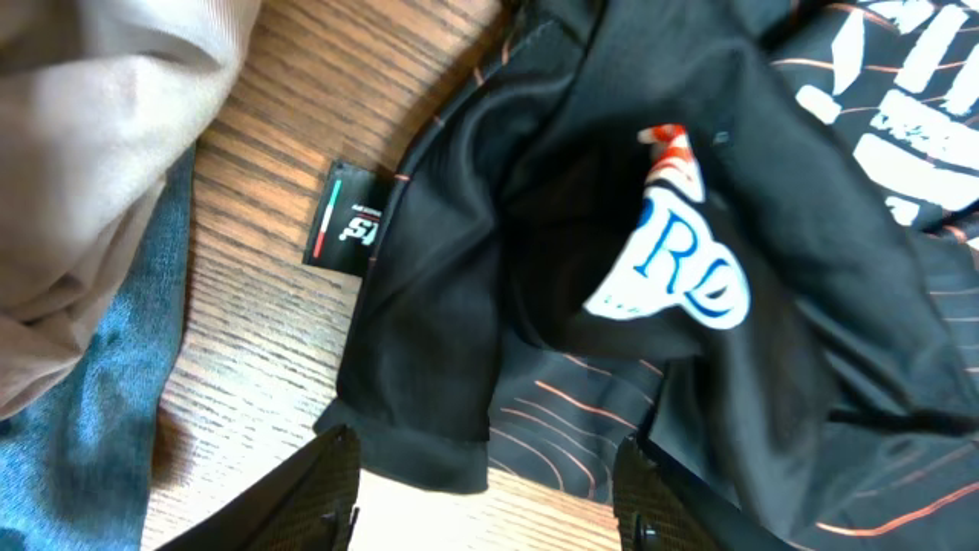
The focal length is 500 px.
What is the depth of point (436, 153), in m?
0.126
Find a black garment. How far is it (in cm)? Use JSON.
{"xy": [539, 219], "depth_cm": 13.3}
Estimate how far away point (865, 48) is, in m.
0.143
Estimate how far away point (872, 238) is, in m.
0.143
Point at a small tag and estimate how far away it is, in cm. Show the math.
Pixel: (344, 228)
Opposite edges: (333, 269), (362, 170)
Size in pixels = sqrt((362 - 333)^2 + (269 - 170)^2) = 103 px
Physical size ≈ 3.0 cm
Depth = focal length * physical size / size in pixels = 500 * 3.0 / 103 = 14.6 cm
